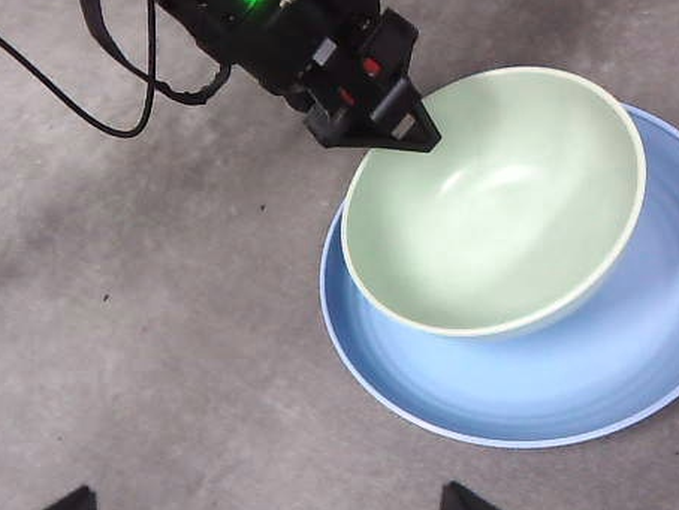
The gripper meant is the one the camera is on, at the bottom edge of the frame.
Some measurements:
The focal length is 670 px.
Is the bowl located at (495, 198) further left than the gripper is? Format: JSON
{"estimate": false}
What direction, left or right, puts the gripper in line with the plate located at (615, 364)? Format: JSON
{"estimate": "right"}
How much approach distance remains between the fingertips and the bowl located at (495, 198)? (in cm) Format: JSON
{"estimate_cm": 26.5}
how far forward must the claw go to be level with the plate located at (615, 364)
(in cm) Format: JSON
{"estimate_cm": 19.7}
